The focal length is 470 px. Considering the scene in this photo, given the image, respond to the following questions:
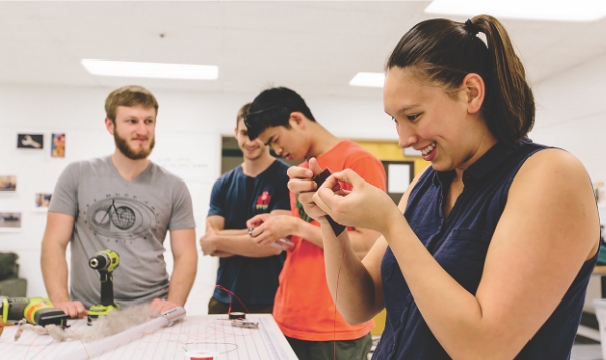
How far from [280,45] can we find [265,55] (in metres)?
0.28

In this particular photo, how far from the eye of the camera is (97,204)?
1.86 meters

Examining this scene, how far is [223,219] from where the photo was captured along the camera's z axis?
8.11 feet

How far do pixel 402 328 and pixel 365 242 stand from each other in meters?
0.77

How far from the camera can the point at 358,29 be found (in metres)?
3.30

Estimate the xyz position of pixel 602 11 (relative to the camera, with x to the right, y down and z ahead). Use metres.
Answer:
(1.91, -1.07, 3.03)

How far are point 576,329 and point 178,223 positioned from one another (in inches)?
61.7

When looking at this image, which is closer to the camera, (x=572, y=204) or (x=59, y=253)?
(x=572, y=204)

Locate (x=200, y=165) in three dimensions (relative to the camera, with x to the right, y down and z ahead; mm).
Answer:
(-1075, -148, 4984)

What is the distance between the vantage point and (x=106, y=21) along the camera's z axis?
10.5 ft

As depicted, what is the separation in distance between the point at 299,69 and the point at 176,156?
5.38 feet

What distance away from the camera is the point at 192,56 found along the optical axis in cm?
395

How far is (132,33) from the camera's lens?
3.42m

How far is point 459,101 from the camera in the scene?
0.81 metres

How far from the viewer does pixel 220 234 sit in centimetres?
226

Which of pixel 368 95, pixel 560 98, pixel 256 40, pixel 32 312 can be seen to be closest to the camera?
pixel 32 312

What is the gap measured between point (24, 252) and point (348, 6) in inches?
155

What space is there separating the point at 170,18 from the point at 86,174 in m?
1.64

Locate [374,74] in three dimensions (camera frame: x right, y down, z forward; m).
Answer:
(0.67, -0.99, 4.43)

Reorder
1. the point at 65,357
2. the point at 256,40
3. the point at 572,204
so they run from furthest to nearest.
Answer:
the point at 256,40, the point at 65,357, the point at 572,204

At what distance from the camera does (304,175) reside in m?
1.06

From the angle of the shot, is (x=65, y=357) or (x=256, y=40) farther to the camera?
(x=256, y=40)

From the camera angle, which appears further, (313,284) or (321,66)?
(321,66)
